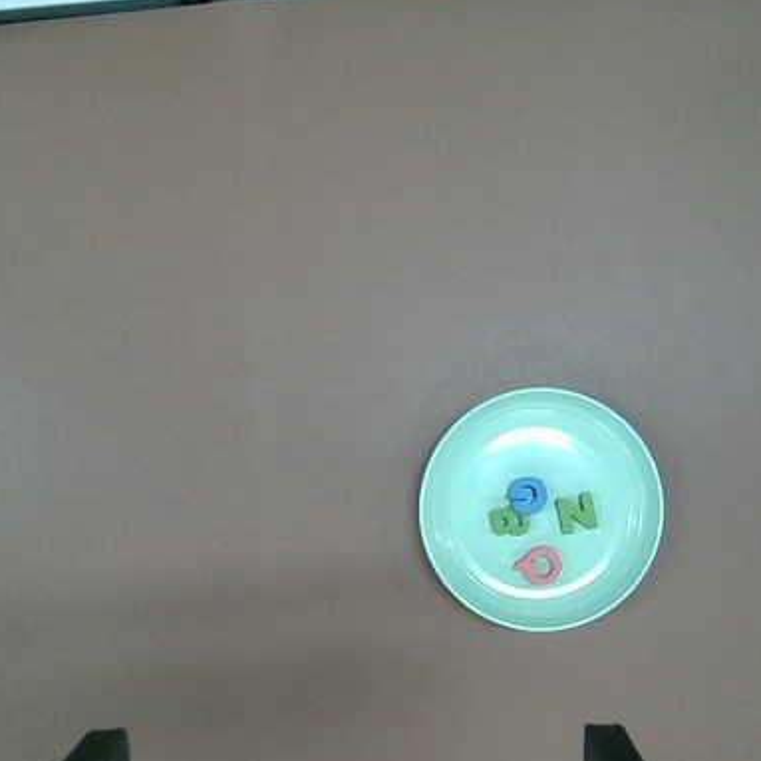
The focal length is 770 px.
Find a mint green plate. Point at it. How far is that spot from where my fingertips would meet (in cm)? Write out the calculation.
Where the fingertips would meet: at (357, 740), depth ≈ 16.4 cm
Mint green plate: at (543, 495), depth ≈ 64.2 cm
Forward = object depth - fingertip depth = 64.2 - 16.4 = 47.8 cm
Right of the fingertips ≈ 12.4 cm
Down from the fingertips ≈ -3.0 cm
Distance = √(forward² + right² + down²) = √(47.8² + 12.4² + (-3.0)²) = 49.5 cm
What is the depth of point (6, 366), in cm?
66.3
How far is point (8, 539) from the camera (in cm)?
66.4
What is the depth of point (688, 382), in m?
0.65
